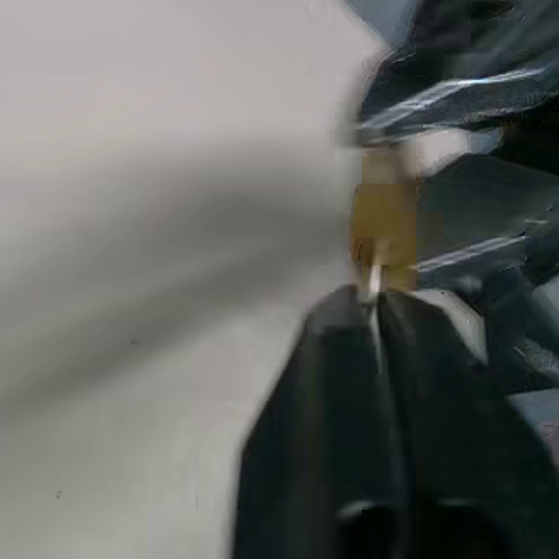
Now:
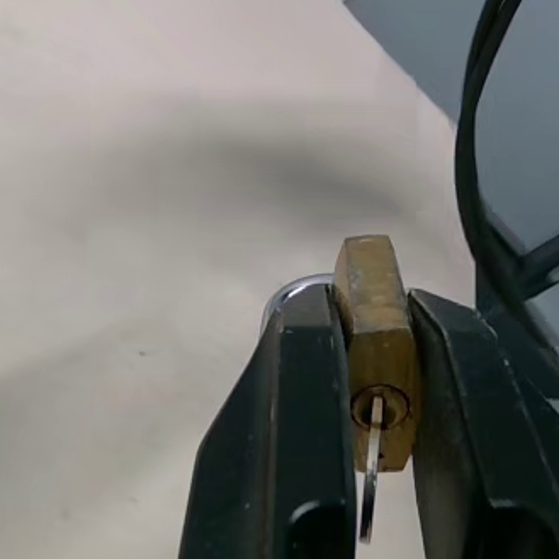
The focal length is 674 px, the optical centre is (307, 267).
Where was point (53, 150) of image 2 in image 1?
[49, 158]
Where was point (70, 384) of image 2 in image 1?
[68, 387]
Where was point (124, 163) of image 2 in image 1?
[120, 168]
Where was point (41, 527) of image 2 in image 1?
[40, 526]
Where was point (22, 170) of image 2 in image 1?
[19, 179]
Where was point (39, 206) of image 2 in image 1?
[36, 213]
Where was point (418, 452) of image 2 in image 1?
on the gripper
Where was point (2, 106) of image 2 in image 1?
out of view
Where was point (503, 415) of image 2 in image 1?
on the gripper
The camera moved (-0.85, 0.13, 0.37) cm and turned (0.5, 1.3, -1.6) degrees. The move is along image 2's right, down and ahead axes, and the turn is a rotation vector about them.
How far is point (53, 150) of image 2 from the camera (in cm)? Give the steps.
In image 1: (49, 158)
Lens distortion: small
With the camera's turn undone = (49, 158) rotated by (-0.5, -1.3, 1.6) degrees = (35, 156)
Shift in x = 35 - 53 = -18 px
Pixels from centre = 35 - 307 = -272 px
Depth = (focal length · move right - pixels from centre · move ahead) / shift = (674 · (-0.85) - (-272) · 0.37) / (-18) = (-572.9 - (-100.64)) / (-18) = -472.26 / (-18) = 26.2 cm
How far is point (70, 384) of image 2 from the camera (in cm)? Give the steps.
In image 1: (68, 387)
Lens distortion: small
With the camera's turn undone = (68, 387) rotated by (-0.5, -1.3, 1.6) degrees = (47, 387)
Shift in x = 47 - 70 = -23 px
Pixels from centre = 47 - 307 = -260 px
Depth = (focal length · move right - pixels from centre · move ahead) / shift = (674 · (-0.85) - (-260) · 0.37) / (-23) = (-572.9 - (-96.2)) / (-23) = -476.7 / (-23) = 20.7 cm
